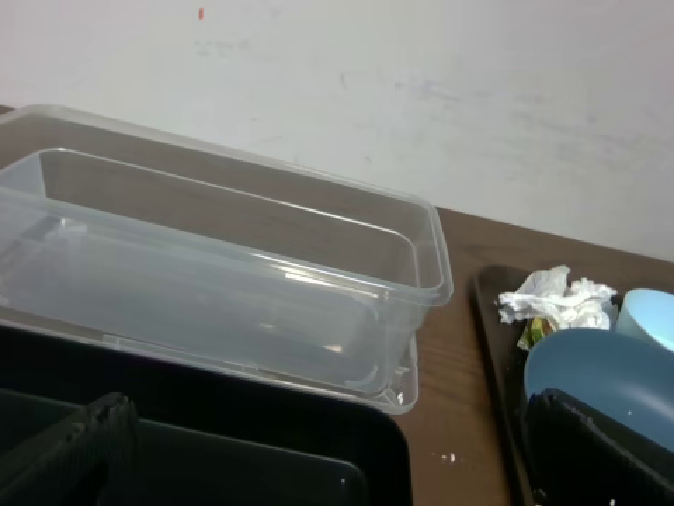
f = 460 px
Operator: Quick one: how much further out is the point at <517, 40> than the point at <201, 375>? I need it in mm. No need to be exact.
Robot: around 270 millimetres
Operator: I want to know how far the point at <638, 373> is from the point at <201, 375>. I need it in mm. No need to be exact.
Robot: around 328 millimetres
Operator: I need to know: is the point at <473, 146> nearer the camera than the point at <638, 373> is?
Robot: no
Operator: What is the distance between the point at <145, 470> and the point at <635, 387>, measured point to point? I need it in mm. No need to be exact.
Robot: around 355 millimetres
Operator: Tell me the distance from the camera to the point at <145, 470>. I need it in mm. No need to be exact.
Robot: around 241 millimetres
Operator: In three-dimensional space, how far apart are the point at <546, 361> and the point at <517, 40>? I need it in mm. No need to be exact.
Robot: around 373 millimetres
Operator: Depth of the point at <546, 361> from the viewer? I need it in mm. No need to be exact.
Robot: around 339 millimetres
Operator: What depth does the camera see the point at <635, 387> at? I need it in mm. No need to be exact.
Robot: around 355 millimetres
